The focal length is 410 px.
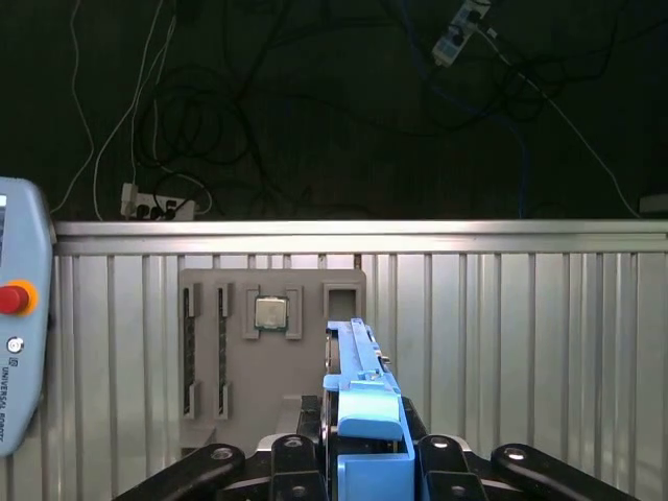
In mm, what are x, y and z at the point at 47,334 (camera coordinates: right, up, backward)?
(-315, -86, -448)

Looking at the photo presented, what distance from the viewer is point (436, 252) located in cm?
46.8

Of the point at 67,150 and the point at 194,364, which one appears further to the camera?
the point at 67,150

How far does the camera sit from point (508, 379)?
0.473 m

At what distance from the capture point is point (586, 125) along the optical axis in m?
1.304

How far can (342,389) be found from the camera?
0.134 m

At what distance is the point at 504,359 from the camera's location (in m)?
0.472

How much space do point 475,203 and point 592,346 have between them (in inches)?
34.99

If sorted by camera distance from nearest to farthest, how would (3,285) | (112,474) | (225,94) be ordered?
(3,285) → (112,474) → (225,94)

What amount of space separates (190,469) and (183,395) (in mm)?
370

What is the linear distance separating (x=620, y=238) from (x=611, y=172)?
1041mm

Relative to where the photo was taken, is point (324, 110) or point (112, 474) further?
point (324, 110)

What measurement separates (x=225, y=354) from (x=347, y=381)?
341 millimetres

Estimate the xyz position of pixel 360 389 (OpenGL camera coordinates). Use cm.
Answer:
(0.8, -4.3, -13.2)

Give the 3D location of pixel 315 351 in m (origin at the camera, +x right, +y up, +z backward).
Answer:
(-0.021, -0.106, -0.459)

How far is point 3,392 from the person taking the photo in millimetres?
428

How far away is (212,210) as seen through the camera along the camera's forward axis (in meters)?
1.288

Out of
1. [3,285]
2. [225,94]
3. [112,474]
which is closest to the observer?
[3,285]

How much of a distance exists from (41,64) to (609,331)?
164.2cm

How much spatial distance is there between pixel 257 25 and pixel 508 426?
4.230 feet

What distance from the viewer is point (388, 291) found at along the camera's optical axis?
46.9 centimetres

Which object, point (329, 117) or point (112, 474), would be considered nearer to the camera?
point (112, 474)

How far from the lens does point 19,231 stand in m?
0.424
